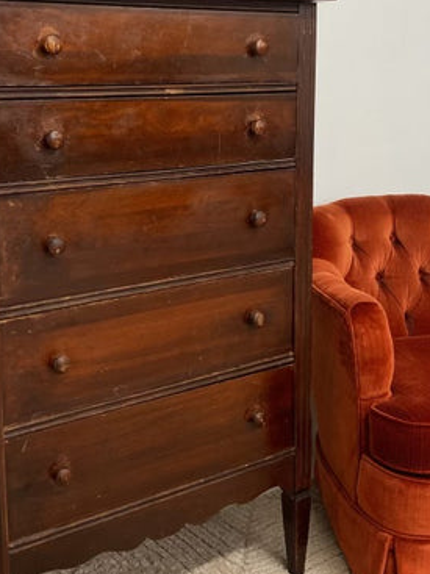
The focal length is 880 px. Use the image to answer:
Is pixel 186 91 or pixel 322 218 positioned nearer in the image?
pixel 186 91

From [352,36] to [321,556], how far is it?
1.57 metres

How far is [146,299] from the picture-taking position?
188 cm

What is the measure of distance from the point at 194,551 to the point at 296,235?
93 cm

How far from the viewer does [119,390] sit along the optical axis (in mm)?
1885

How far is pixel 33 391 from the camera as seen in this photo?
176 centimetres

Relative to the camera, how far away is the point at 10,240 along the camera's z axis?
1.66m

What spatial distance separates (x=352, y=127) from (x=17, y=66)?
1518mm

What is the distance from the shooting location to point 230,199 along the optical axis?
6.43 ft

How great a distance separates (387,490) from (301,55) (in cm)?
103

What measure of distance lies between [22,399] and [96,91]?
2.05 ft

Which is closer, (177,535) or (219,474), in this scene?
(219,474)

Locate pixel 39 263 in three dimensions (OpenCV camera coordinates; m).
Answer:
(-0.34, -0.05, 1.71)

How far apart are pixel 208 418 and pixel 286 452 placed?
0.92ft

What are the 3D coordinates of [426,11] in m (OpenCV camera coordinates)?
(0.72, -0.94, 2.98)

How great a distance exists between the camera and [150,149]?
1.81 metres

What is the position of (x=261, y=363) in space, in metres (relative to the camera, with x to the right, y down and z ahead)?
(0.11, 0.18, 2.11)

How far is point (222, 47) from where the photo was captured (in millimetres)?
1867

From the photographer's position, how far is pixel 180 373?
197 cm

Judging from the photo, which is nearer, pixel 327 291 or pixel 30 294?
pixel 30 294

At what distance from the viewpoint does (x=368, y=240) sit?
2.68 meters

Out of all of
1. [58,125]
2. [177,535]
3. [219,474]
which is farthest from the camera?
[177,535]

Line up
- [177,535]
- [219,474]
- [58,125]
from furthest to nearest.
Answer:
[177,535]
[219,474]
[58,125]
